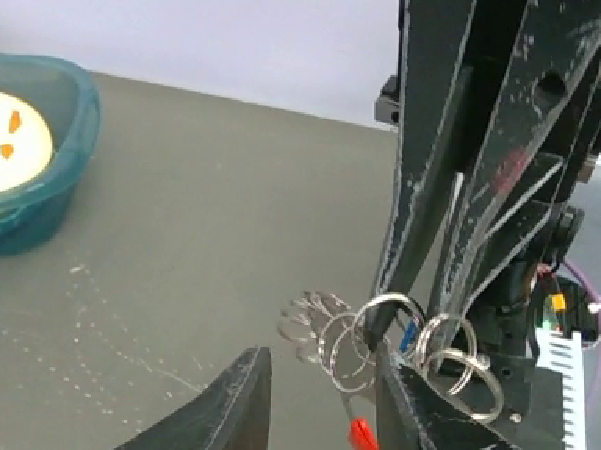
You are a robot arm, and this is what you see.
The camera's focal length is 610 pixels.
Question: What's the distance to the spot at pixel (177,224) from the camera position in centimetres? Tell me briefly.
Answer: That's 60 cm.

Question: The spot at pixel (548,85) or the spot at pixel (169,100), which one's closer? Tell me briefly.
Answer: Closer: the spot at pixel (548,85)

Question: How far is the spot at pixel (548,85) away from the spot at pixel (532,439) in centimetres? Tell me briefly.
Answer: They're about 35 cm apart.

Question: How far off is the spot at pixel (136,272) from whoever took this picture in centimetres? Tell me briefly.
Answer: Somewhere near 55 cm.

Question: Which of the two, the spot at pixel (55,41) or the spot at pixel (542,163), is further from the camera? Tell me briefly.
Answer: I think the spot at pixel (55,41).

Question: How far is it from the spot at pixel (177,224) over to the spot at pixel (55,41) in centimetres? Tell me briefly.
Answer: That's roughly 44 cm.

